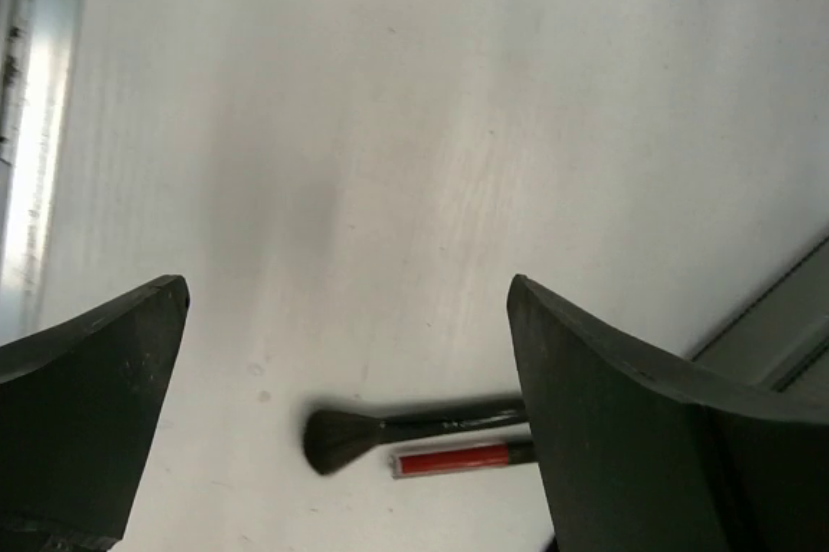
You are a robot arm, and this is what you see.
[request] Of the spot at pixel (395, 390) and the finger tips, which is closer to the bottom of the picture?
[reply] The spot at pixel (395, 390).
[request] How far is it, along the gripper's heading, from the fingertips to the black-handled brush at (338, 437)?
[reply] 1.7 centimeters.
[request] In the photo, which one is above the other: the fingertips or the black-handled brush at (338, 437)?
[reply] The fingertips.
